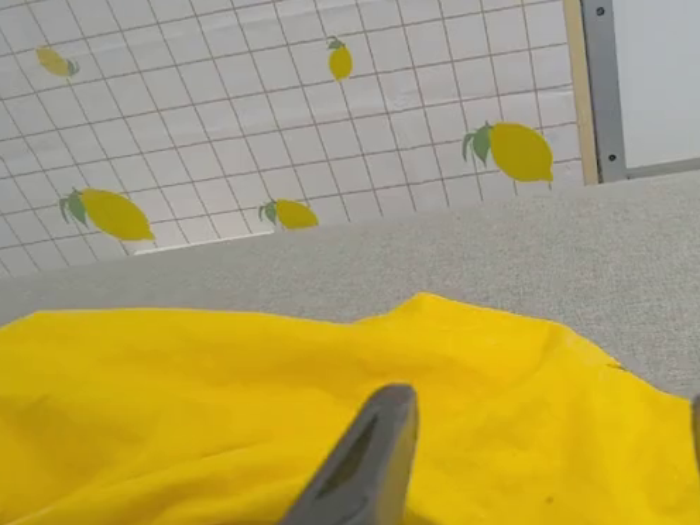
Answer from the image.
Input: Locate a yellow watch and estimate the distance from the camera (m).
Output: Not found.
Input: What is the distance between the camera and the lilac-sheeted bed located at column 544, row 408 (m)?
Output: No lilac-sheeted bed in view.
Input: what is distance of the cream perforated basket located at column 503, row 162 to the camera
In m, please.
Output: No cream perforated basket in this image.
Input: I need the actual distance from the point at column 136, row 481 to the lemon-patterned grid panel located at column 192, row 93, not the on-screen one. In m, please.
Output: 0.804 m.
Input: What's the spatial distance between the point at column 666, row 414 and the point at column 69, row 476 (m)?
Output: 0.202 m.
